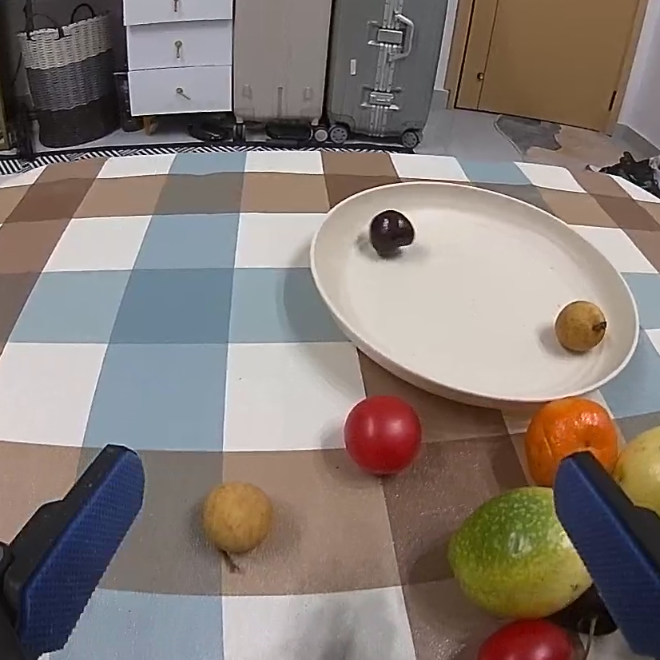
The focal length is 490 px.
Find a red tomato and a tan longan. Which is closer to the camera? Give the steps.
Red tomato: pixel (383, 435), depth ≈ 18.3 cm
Tan longan: pixel (581, 325), depth ≈ 24.5 cm
Depths: 18.3 < 24.5
Closer to the camera: red tomato
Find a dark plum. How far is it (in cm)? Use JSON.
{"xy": [390, 232], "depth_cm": 30.2}
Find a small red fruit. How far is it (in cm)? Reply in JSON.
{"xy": [522, 657], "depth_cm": 11.7}
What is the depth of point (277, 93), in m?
1.457
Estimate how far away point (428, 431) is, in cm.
21.7
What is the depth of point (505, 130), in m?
1.884
